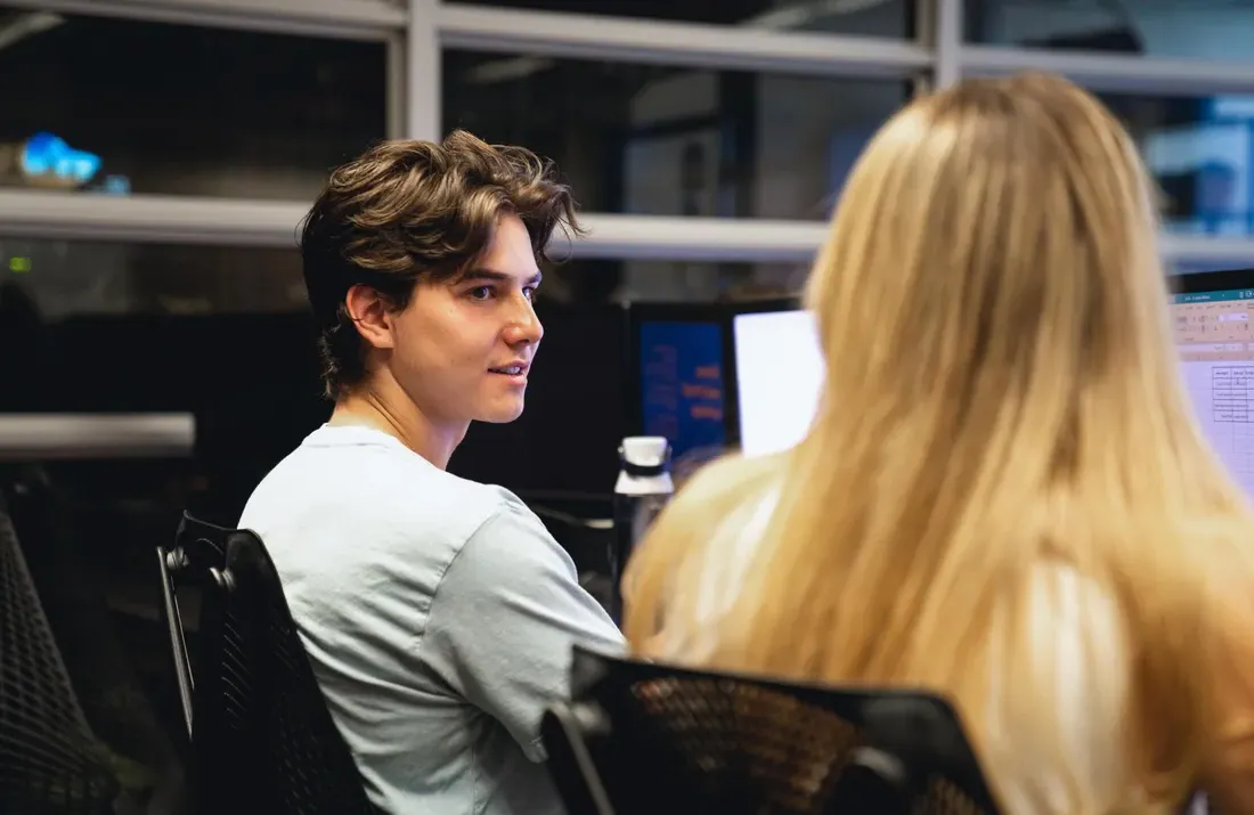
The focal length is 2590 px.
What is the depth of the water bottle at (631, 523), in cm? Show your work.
Opposite edges: (638, 436), (619, 623)
True size ≈ 18.3 cm
Size in pixels = sqrt((638 - 619)^2 + (623 - 436)^2) = 188 px
Depth = focal length * true size / size in pixels = 2590 * 18.3 / 188 = 252.1 cm
